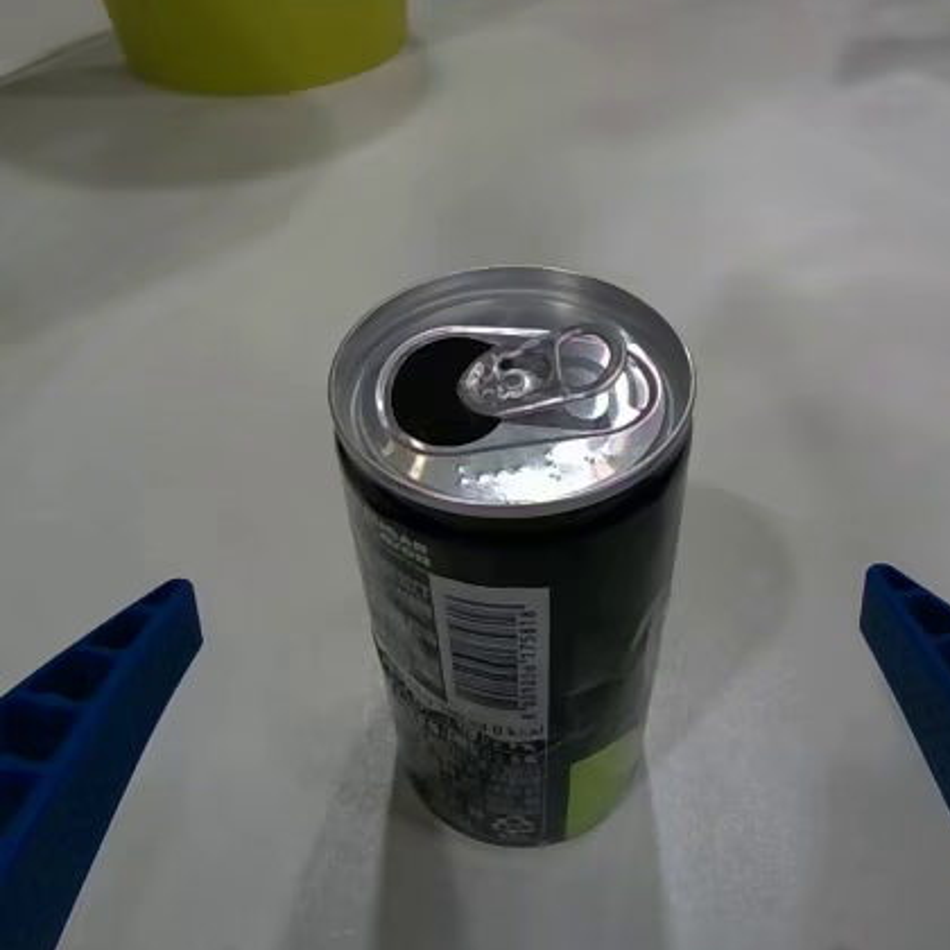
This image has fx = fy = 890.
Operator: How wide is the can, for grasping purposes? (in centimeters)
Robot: 4.7
